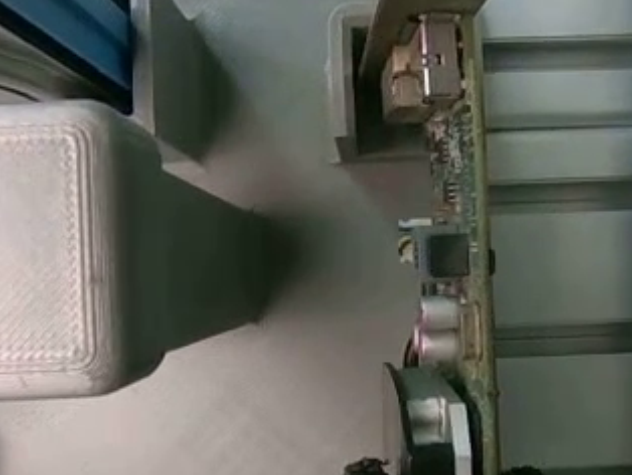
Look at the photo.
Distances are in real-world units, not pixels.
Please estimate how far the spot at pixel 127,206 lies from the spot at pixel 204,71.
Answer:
14.4 centimetres
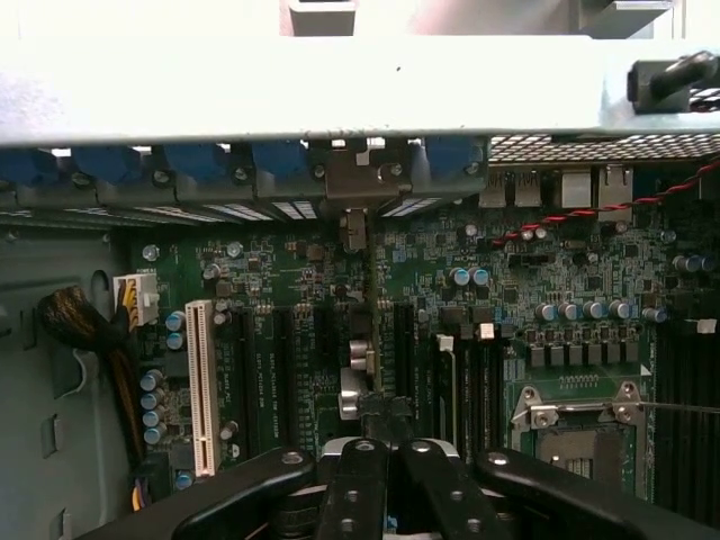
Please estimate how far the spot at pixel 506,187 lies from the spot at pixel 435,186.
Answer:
11.2 centimetres
